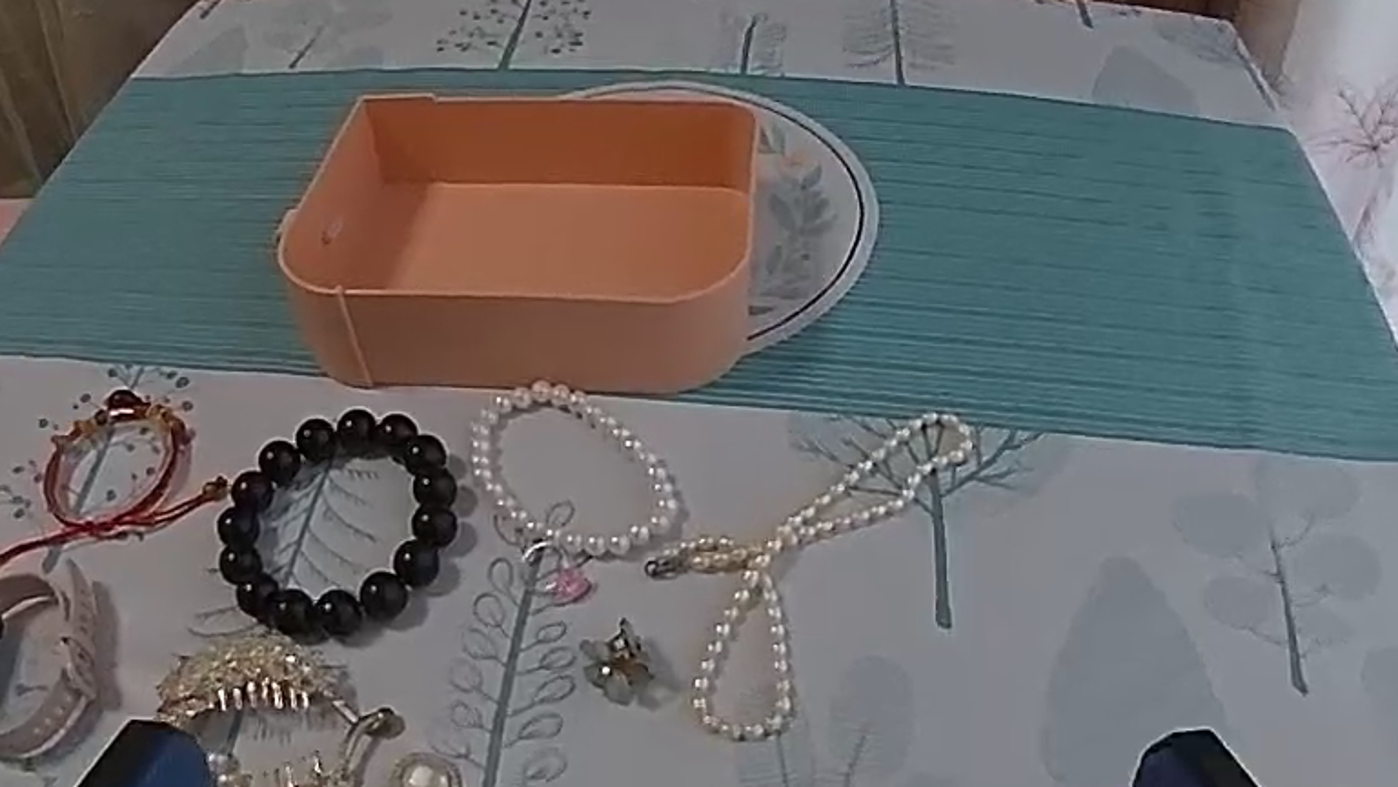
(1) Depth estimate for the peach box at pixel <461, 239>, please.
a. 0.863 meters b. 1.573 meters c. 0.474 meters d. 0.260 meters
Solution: c
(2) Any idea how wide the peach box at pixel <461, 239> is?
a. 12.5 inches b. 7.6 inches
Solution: b
